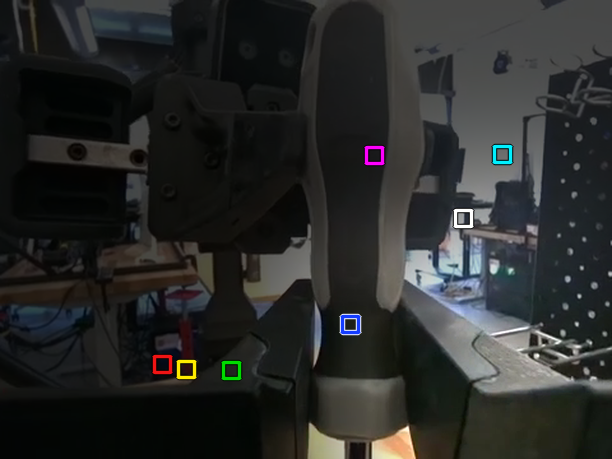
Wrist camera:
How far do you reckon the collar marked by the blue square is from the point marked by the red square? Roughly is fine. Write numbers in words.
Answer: One hundred ninety-six centimetres
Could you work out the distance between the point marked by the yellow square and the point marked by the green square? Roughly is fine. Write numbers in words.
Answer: One hundred eighty-one centimetres
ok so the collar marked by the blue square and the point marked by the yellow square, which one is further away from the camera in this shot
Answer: The point marked by the yellow square
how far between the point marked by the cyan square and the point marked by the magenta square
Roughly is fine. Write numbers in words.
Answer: Four hundred fourteen centimetres
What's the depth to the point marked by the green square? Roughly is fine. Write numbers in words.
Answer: Six centimetres
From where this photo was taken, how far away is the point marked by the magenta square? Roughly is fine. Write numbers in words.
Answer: Eight centimetres
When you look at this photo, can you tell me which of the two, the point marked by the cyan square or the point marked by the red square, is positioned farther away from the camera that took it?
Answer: The point marked by the cyan square
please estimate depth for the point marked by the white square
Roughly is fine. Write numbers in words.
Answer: Three hundred eighty-four centimetres
